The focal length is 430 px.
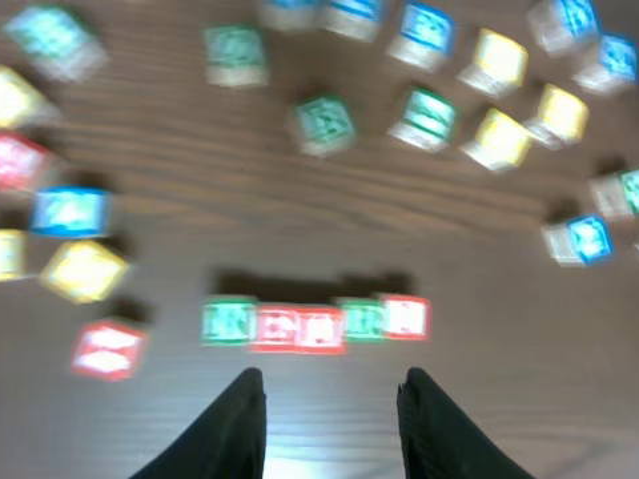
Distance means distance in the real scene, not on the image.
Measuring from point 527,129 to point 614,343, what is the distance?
7.92 inches

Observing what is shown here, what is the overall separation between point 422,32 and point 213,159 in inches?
7.11

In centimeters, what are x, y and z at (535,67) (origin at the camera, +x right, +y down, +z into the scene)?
(18.7, -14.9, 36.7)

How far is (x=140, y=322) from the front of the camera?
11.95 inches

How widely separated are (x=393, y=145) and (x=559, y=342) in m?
0.218

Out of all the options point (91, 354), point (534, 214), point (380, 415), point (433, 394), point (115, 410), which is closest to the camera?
point (433, 394)

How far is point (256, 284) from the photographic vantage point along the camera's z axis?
318mm

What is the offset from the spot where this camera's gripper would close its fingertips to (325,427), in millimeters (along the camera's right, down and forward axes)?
(3, 107, 227)

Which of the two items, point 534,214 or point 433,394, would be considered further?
point 534,214

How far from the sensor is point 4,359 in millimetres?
288

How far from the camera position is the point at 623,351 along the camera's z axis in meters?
0.369

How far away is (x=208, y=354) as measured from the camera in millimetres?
311

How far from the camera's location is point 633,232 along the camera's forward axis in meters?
0.376

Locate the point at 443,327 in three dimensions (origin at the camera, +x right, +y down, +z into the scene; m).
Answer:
(0.099, 0.070, 0.342)

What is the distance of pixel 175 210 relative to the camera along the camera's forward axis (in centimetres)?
31.1

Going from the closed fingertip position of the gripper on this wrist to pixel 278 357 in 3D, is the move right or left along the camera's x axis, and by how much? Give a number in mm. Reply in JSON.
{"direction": "left", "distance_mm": 31}

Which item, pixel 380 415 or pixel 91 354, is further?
pixel 380 415

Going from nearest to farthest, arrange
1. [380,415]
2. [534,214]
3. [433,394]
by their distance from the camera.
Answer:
[433,394]
[380,415]
[534,214]

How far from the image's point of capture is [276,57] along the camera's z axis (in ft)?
1.079

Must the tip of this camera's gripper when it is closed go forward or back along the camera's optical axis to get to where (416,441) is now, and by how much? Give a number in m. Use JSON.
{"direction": "back", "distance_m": 0.017}

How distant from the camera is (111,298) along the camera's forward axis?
11.86 inches

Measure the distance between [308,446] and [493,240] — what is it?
21.8cm

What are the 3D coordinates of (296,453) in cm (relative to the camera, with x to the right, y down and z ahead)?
(-1.7, 15.8, 31.8)

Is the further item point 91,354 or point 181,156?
point 181,156

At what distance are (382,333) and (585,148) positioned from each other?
249 millimetres

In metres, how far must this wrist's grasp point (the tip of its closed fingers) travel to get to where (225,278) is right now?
0.230

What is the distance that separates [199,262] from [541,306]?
279mm
